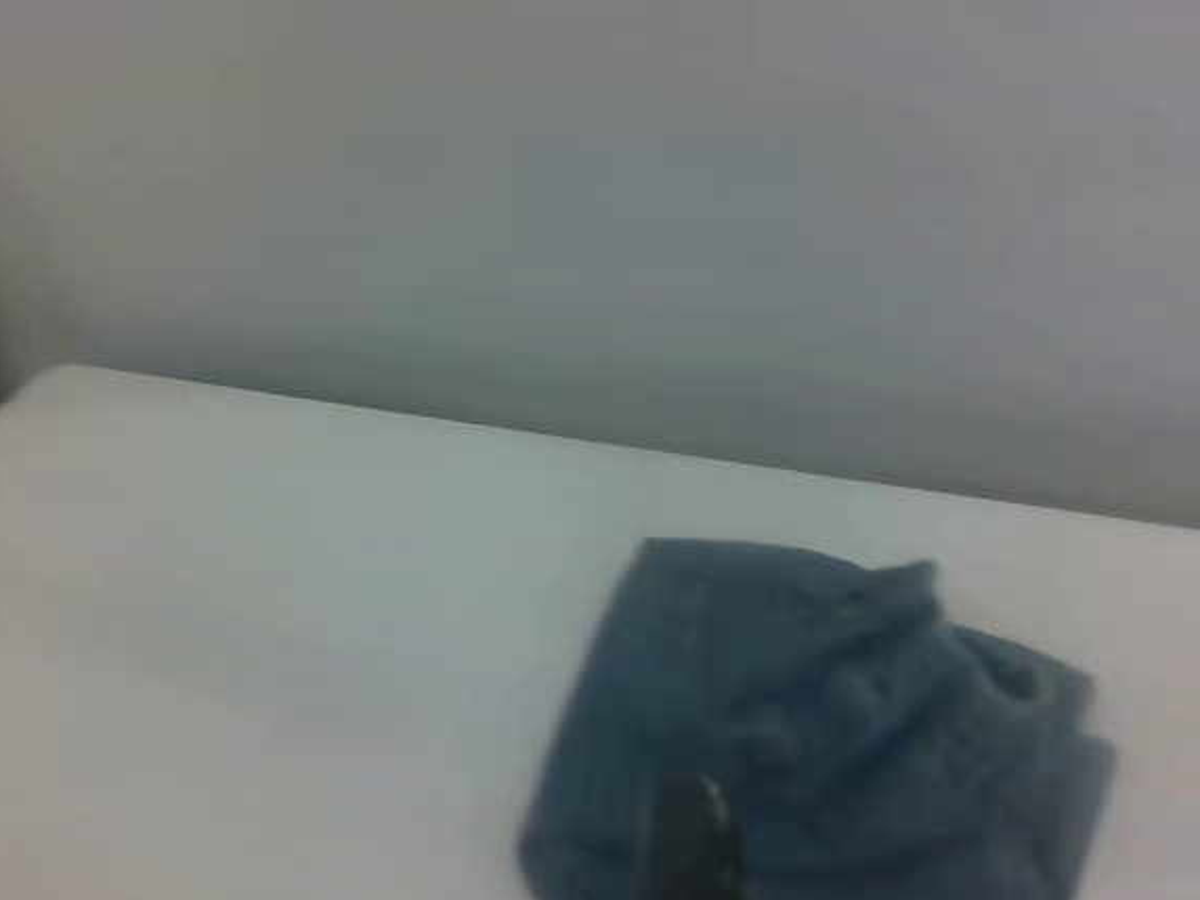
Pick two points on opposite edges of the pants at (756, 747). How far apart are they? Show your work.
Actual size ≈ 28.0 cm
Edges: (568, 701), (1089, 830)
Size in the image = √((1089 − 568)² + (830 − 701)²) = 537 px
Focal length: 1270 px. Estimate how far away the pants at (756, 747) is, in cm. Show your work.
Depth = focal length × actual size / size in the image = 1270 × 28.0 / 537 = 66.2 cm
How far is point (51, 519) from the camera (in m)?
0.96
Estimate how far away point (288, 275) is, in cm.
104.1
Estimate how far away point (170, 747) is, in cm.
76.8
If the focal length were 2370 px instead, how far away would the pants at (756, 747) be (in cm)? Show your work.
Depth = focal length × actual size / size in the image = 2370 × 28.0 / 537 = 123.6 cm
